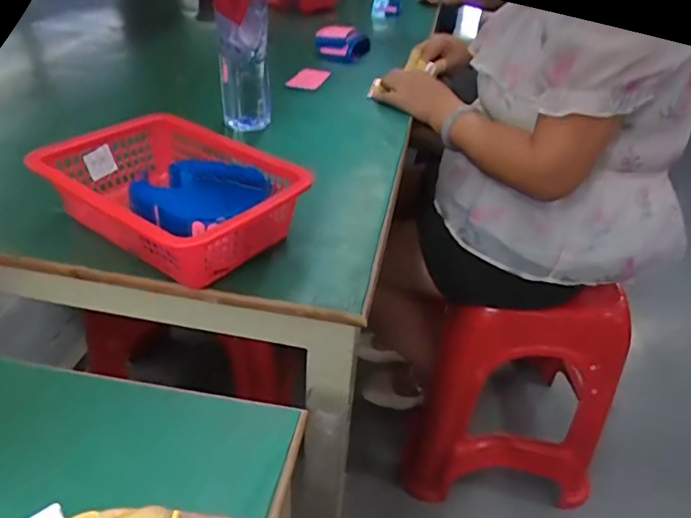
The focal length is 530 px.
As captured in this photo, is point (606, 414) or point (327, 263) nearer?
point (327, 263)

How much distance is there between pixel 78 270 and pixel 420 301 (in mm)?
562

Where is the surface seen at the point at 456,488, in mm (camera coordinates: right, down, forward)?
(215, 443, 1033)

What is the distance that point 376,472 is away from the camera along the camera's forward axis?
104.6 centimetres

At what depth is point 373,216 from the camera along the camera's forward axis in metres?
0.533

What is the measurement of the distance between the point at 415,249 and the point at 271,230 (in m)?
0.386

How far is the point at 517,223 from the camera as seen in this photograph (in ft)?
2.358

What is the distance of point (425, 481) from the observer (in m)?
1.040

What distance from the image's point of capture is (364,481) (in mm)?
1046

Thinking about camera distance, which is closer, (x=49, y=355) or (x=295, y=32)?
(x=49, y=355)

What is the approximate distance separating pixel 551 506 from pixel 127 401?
0.954m

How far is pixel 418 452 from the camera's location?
1027 mm

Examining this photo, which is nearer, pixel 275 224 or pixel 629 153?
pixel 275 224

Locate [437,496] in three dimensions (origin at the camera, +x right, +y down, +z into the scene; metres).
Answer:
(0.179, 0.463, 1.041)

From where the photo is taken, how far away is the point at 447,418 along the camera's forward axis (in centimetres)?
98.2

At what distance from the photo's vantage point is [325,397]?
489 mm

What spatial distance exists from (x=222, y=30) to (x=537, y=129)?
0.395 m

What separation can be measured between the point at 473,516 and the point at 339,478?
0.632 metres

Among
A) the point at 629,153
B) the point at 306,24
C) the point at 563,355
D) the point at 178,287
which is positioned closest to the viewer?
the point at 178,287

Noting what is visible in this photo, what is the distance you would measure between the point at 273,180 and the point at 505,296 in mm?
486

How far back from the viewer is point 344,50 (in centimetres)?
91.5

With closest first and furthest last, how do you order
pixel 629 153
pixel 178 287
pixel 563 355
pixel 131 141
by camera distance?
pixel 178 287 < pixel 131 141 < pixel 629 153 < pixel 563 355

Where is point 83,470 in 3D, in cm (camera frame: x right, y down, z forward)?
(-16.3, 13.2, 33.4)
